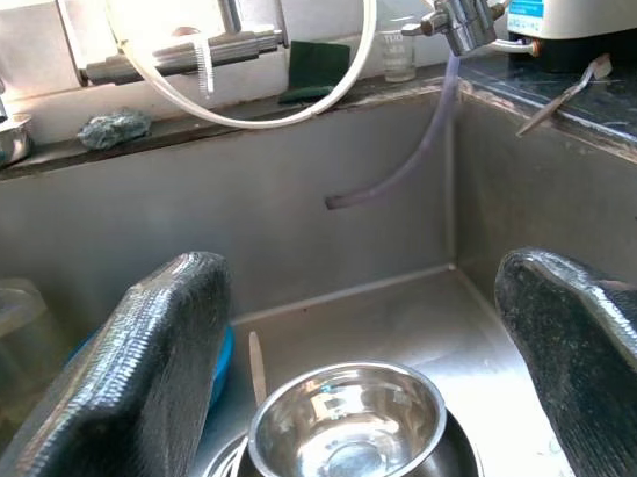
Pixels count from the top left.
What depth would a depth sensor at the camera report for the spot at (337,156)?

approximately 47.3 centimeters

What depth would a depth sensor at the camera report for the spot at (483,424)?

approximately 36.9 centimeters

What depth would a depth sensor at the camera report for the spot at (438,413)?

approximately 33.5 centimeters

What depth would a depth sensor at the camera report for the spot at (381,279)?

approximately 54.7 centimeters

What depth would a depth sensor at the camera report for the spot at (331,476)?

approximately 35.8 centimeters

